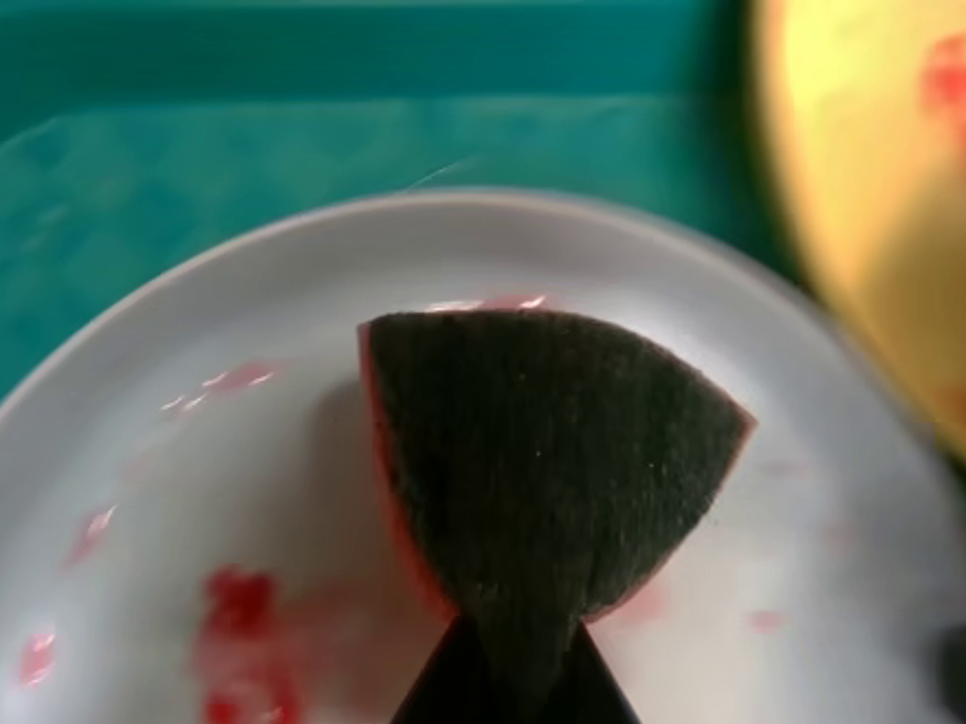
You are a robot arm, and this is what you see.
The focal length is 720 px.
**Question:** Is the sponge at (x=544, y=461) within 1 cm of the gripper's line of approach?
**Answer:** Nope

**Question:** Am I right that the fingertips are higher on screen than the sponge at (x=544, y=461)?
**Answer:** Nope

